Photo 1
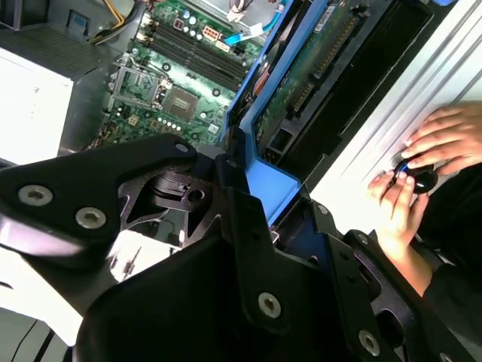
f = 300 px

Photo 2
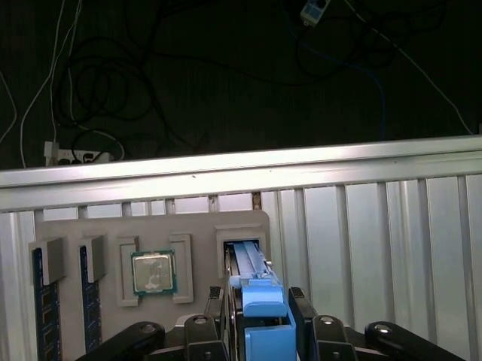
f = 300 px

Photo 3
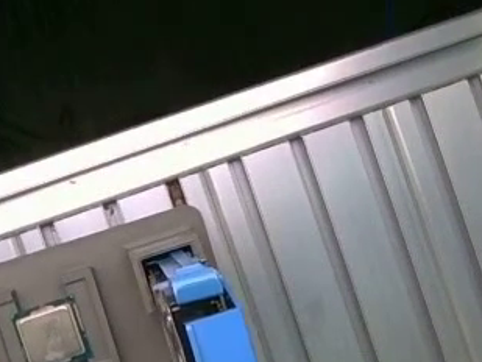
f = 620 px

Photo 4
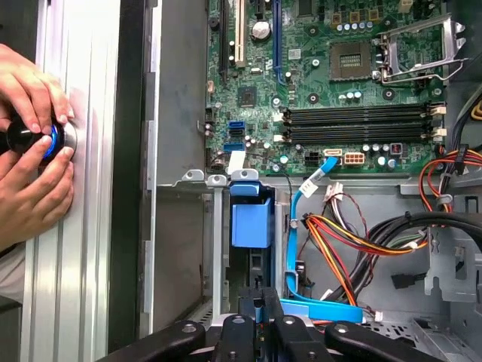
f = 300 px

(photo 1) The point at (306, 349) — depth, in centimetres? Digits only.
7
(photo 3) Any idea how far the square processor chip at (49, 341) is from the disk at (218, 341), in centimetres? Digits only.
16
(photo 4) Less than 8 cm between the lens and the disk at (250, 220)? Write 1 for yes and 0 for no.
0
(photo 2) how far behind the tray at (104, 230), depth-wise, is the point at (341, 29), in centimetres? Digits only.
86
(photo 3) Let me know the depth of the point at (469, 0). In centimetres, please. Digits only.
131
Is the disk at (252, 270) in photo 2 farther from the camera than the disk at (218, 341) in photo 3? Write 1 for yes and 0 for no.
0
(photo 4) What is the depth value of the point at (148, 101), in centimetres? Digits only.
19
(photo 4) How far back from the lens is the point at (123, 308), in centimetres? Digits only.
18
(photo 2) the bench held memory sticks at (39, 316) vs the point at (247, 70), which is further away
point at (247, 70)
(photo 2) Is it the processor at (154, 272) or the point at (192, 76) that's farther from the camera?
point at (192, 76)
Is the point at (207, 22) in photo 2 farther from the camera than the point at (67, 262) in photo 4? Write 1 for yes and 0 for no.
1
